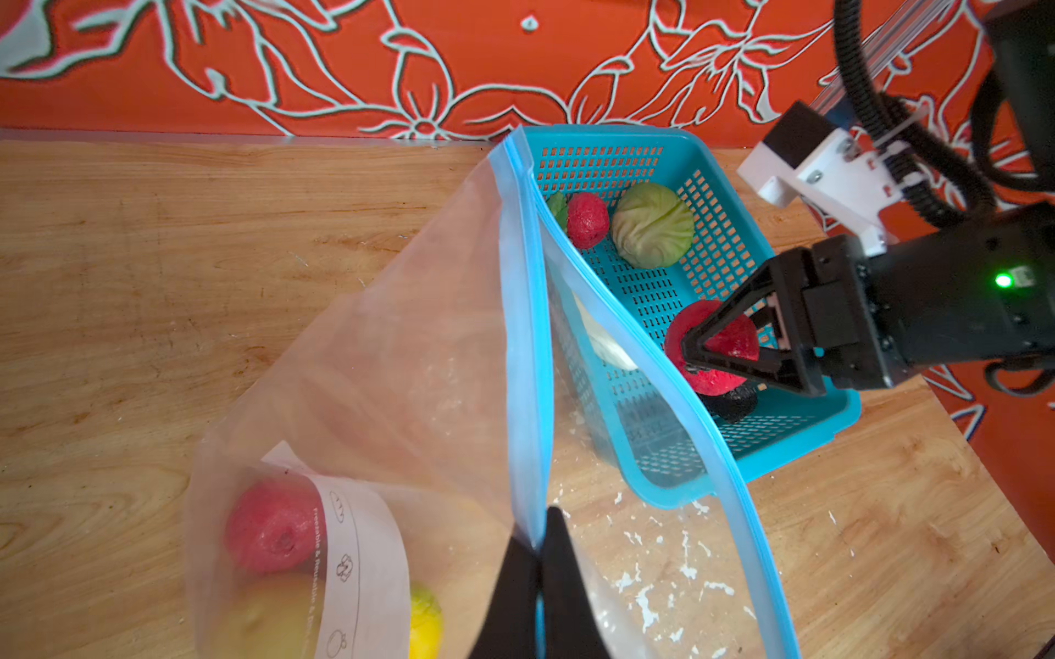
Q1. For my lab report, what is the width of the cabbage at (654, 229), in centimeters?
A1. Looks like 9.3 cm.

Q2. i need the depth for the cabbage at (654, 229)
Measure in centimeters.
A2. It's about 41.5 cm away.

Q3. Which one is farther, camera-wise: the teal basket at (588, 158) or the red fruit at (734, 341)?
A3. The teal basket is farther.

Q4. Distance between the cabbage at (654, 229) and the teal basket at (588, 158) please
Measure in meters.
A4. 0.110 m

